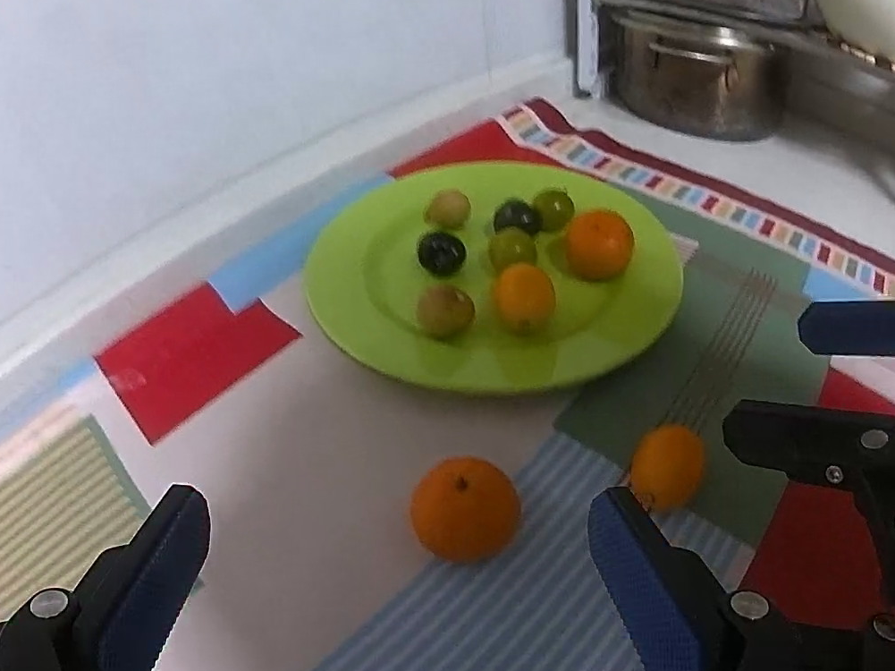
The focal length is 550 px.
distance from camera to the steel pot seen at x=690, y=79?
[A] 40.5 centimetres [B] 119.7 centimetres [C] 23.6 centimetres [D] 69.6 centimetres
[A] 40.5 centimetres
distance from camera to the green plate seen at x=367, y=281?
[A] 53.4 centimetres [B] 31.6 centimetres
[B] 31.6 centimetres
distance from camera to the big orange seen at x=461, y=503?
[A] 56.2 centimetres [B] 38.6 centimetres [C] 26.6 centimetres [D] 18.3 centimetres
[D] 18.3 centimetres
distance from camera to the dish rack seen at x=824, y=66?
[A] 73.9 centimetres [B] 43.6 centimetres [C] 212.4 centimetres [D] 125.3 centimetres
[B] 43.6 centimetres
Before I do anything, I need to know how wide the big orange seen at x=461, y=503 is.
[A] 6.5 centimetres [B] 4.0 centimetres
[B] 4.0 centimetres
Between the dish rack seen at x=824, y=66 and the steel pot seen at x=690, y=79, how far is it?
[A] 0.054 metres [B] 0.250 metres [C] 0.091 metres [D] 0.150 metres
[B] 0.250 metres
